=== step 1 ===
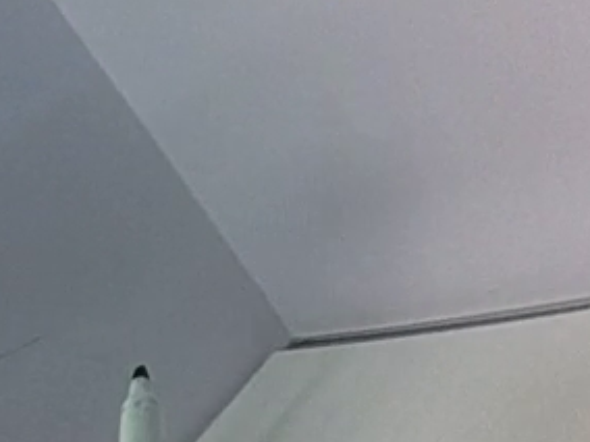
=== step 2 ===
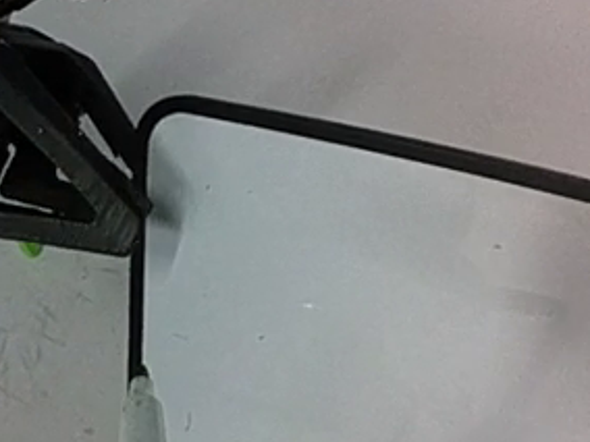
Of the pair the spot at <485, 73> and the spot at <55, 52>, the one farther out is the spot at <485, 73>.
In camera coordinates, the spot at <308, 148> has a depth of 21.5 centimeters.
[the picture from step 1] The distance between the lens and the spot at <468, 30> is 65.6 centimeters.
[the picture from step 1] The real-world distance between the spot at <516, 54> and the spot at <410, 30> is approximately 11.1 centimeters.
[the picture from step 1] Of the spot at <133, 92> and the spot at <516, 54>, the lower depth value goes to the spot at <516, 54>.
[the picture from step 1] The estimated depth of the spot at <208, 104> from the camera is 92.2 centimeters.
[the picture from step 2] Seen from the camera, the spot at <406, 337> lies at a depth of 22.3 centimeters.
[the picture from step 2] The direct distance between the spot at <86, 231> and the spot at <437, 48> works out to 37.2 centimeters.
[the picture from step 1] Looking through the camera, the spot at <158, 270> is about 99.5 centimeters away.
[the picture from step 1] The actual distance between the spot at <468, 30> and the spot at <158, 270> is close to 55.4 centimeters.
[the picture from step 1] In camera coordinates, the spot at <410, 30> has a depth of 69.4 centimeters.
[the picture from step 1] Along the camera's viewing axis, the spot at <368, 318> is 99.2 centimeters out.
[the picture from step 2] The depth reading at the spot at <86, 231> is 22.8 centimeters.
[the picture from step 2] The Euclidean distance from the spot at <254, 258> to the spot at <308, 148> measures 4.2 centimeters.
